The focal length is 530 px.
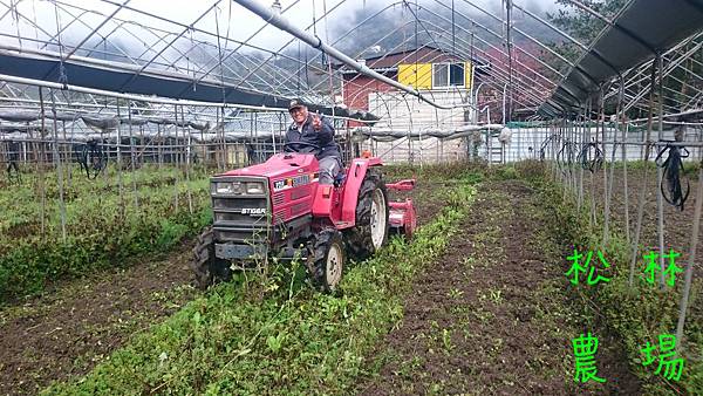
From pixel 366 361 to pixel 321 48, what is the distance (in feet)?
15.0

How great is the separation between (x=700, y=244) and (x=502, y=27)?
251 inches

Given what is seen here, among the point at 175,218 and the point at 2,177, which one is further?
the point at 2,177

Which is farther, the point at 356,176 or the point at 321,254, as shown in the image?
the point at 356,176

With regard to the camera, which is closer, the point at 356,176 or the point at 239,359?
the point at 239,359

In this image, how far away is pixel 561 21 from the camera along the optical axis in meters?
29.5

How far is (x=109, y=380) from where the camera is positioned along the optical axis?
357 centimetres

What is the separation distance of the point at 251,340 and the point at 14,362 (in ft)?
6.20

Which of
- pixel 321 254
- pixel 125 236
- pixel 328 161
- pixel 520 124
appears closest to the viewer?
pixel 321 254

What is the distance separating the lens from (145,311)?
17.0ft

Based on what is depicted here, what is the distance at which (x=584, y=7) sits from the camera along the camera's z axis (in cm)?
595

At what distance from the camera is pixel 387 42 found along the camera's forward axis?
16781mm

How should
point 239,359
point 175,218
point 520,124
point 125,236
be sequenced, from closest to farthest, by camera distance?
point 239,359, point 125,236, point 175,218, point 520,124

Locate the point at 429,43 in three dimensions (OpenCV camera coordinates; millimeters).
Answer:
(2533, -5009, 17203)

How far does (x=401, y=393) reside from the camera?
3.45 meters

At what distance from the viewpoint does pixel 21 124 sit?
15.3 metres

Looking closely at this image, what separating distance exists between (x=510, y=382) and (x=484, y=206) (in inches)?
309

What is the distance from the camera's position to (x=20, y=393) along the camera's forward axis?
3.68 m

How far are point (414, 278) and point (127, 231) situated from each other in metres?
4.08

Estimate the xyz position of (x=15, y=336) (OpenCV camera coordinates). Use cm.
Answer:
(-295, 122, 466)

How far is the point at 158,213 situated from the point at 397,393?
624cm

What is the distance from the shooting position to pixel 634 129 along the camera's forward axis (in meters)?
22.2

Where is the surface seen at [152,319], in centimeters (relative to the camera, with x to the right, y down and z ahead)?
(-185, 113, 493)
